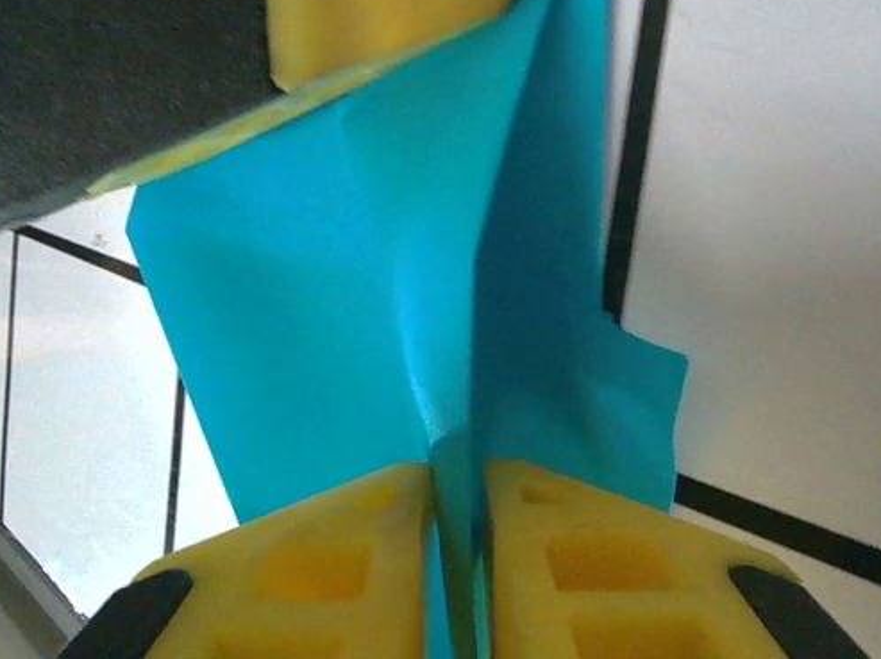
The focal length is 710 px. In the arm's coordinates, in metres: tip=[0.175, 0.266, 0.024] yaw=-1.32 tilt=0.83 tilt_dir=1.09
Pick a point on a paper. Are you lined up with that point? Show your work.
Paper: at (386, 284)
Spot straight below the gripper: (518, 472)
Offset right in the image ≈ -0.023 m
Offset up in the image ≈ 0.028 m
Image right, in the arm's axes = (cos(yaw), sin(yaw)) = (cos(-1.32), sin(-1.32)) = (0.248, -0.969)
Image up, in the arm's axes = (-sin(yaw), cos(yaw)) = (0.969, 0.248)
Move = offset right × image right + offset up × image up = -0.023 × (0.248, -0.969) + 0.028 × (0.969, 0.248) = (0.021, 0.029) m
Goal = tip + move = (0.175, 0.266) + (0.021, 0.029) = (0.196, 0.295) m
Distance to move = √(0.021² + 0.029²) = 0.036 m
Lined up (within 0.02 m)? 0.036 ≥ 0.02, so no
